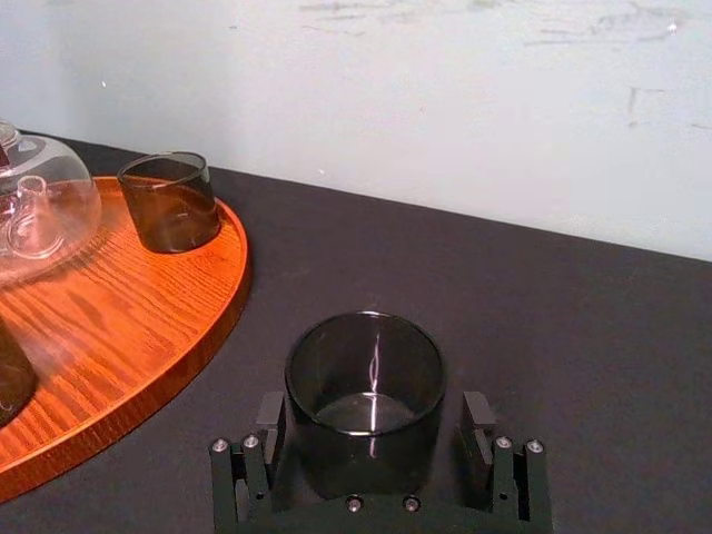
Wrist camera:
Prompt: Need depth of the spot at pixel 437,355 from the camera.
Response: 18.9 cm, roughly.

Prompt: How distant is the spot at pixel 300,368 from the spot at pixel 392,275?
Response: Roughly 14.8 cm.

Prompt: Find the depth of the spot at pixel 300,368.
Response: Around 19.6 cm.

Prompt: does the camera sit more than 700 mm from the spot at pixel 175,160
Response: Nope.

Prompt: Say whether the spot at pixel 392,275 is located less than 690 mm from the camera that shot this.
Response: Yep.

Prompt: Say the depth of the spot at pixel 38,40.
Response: The camera is 53.2 cm from the spot at pixel 38,40.

